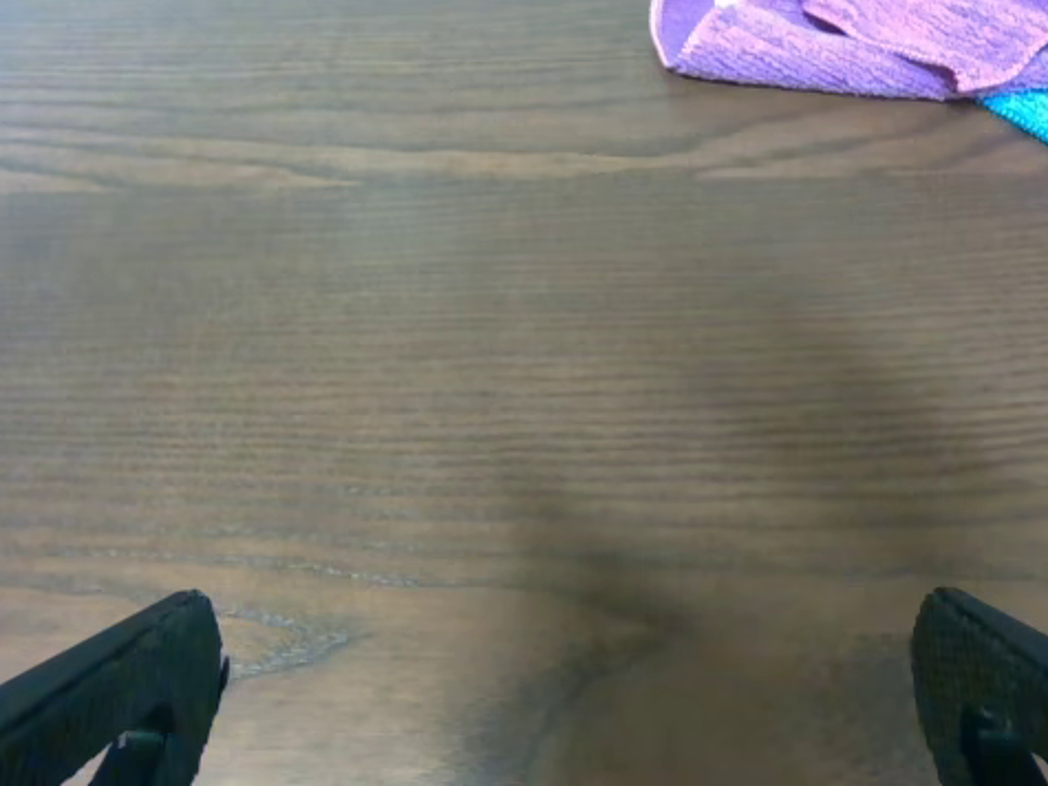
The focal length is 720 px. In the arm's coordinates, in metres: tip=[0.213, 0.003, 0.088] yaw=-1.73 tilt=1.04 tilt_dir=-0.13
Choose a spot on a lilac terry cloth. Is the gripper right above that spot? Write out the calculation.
Lilac terry cloth: at (916, 45)
Spot straight below the gripper: (570, 756)
Gap right in the picture ≈ 0.144 m
Gap up in the picture ≈ 0.258 m
Picture right, in the arm's axes = (cos(yaw), sin(yaw)) = (cos(-1.73), sin(-1.73)) = (-0.159, -0.987)
Picture up, in the arm's axes = (-sin(yaw), cos(yaw)) = (0.987, -0.159)
Move = gap right · picture right + gap up · picture up = 0.144 · (-0.159, -0.987) + 0.258 · (0.987, -0.159) = (0.232, -0.183) m
Goal = tip + move = (0.213, 0.003) + (0.232, -0.183) = (0.445, -0.180) m
Length of the move = √(0.232² + (-0.183)²) = 0.295 m
Lined up (within 0.02 m)? 0.295 ≥ 0.02, so no
